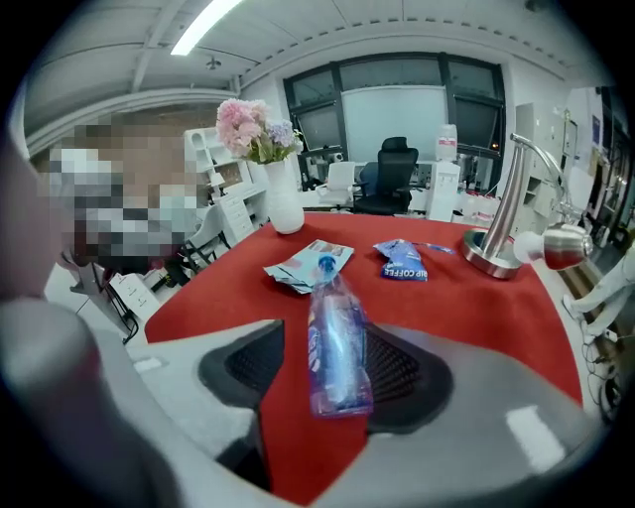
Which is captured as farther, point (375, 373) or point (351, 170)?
point (351, 170)

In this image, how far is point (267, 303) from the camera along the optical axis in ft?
0.789

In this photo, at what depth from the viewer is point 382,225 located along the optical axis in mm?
398

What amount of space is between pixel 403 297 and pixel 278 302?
202mm

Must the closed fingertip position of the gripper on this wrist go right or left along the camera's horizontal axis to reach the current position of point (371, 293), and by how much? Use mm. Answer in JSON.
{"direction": "right", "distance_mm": 87}

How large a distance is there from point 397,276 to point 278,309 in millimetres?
204

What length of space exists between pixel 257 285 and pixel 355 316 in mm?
213

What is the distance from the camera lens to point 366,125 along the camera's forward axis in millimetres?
1954

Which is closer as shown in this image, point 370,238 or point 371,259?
point 371,259

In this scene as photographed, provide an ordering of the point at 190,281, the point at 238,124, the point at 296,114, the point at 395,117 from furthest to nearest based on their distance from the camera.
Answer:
the point at 296,114 > the point at 395,117 > the point at 190,281 > the point at 238,124

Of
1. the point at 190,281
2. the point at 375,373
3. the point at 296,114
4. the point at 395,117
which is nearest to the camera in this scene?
the point at 375,373

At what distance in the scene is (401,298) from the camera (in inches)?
8.20

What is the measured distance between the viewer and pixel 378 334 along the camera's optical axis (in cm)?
7.1

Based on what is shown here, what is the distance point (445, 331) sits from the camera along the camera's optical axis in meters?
0.149

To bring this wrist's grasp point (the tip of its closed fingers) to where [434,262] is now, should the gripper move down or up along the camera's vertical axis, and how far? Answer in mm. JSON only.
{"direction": "up", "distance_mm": 28}

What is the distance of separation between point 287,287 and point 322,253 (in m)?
0.105

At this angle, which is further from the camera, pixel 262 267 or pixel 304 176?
pixel 304 176

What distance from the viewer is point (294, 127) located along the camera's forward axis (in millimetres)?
2323

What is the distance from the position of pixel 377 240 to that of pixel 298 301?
0.227 meters

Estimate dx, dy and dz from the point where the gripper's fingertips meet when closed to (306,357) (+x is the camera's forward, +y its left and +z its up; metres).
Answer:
(0.054, 0.011, -0.080)

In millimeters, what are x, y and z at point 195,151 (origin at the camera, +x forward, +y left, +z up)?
(1630, 1894, 1490)

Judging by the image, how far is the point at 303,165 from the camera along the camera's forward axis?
2.779 metres

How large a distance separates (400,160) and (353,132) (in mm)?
1216

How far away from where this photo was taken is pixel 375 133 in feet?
6.477

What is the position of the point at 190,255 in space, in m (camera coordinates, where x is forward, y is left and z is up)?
(1.185, 1.260, -0.057)

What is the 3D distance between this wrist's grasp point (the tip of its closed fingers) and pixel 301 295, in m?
0.144

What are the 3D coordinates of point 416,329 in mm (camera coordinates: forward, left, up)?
(164, -125, -106)
